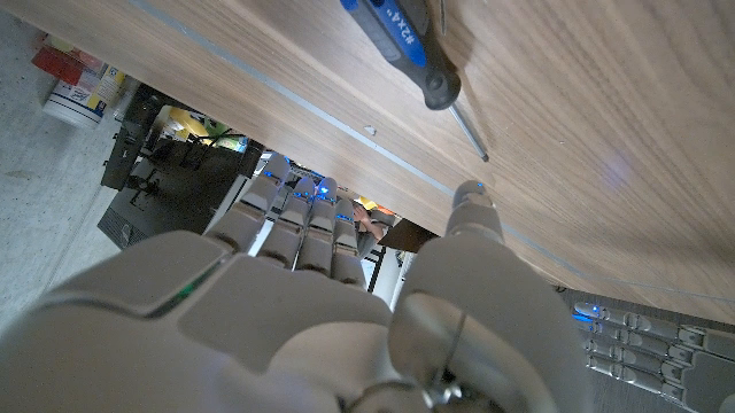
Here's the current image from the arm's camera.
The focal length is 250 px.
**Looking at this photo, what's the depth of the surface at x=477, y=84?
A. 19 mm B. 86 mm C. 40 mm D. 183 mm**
D.

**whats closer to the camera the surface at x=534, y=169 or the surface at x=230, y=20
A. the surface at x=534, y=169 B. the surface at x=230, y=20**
B.

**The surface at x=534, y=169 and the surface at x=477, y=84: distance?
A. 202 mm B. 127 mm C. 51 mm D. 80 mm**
B.

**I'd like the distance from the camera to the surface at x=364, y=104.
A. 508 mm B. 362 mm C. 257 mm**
C.

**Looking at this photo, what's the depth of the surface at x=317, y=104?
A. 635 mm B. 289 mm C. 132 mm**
B.

